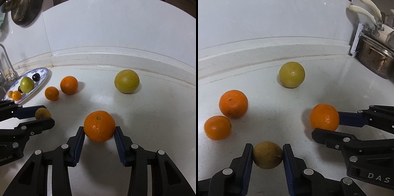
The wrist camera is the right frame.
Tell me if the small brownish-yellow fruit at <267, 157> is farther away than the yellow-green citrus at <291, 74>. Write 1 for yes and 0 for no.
0
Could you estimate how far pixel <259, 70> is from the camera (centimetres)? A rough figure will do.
29
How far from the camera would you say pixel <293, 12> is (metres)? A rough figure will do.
0.29
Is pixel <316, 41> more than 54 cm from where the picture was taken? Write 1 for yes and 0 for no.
0
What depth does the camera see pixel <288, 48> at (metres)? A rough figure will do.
0.34
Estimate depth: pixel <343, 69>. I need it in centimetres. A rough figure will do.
40
